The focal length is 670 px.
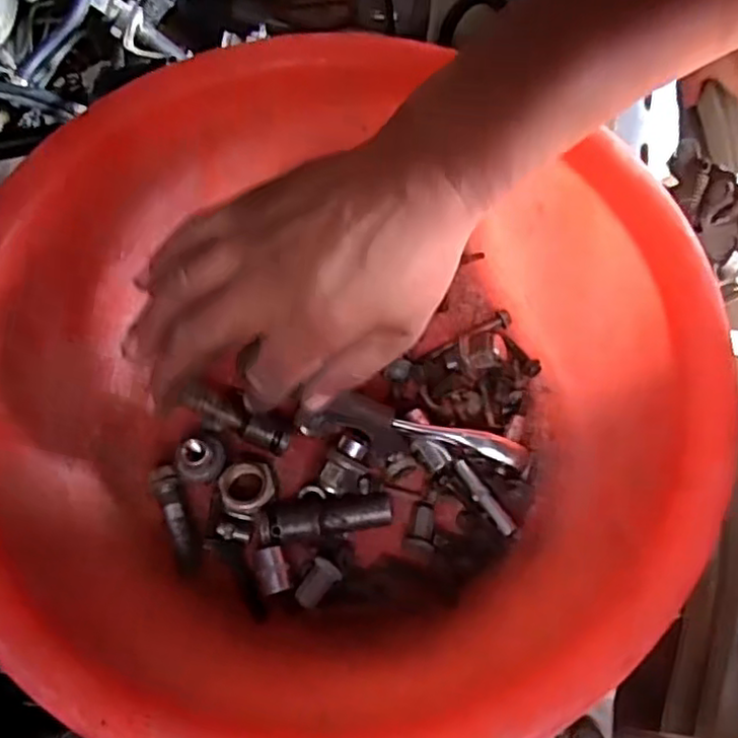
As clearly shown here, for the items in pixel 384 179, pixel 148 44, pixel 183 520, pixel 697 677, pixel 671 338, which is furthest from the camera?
pixel 148 44

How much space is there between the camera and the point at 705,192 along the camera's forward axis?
0.504 meters

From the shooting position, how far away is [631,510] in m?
0.318

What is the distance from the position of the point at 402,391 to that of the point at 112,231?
0.648ft

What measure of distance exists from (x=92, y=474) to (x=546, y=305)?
0.283 metres

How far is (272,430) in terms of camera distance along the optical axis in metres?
0.398

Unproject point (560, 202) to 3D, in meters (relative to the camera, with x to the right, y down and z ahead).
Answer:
(0.105, -0.092, 0.380)

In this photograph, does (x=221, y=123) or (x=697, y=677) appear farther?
(x=697, y=677)

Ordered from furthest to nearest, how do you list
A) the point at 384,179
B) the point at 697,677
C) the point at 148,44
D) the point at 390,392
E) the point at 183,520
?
the point at 148,44, the point at 697,677, the point at 390,392, the point at 183,520, the point at 384,179

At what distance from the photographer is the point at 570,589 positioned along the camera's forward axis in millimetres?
318

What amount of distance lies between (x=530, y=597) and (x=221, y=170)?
29.7 centimetres

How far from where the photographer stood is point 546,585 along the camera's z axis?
33.5cm

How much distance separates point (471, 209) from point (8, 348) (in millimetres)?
242

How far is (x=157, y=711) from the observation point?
25.3 centimetres

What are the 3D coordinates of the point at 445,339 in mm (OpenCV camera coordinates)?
(49, -19, 437)

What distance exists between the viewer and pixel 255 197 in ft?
1.067

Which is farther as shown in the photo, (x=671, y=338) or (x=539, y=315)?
(x=539, y=315)

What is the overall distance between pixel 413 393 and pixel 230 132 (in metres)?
0.189

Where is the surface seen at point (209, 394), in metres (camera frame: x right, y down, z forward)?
(-0.095, 0.016, 0.398)

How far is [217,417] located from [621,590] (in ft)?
0.773

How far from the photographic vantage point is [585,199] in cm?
36.8

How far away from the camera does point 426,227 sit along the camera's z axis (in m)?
0.301

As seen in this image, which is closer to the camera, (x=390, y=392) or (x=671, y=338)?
(x=671, y=338)
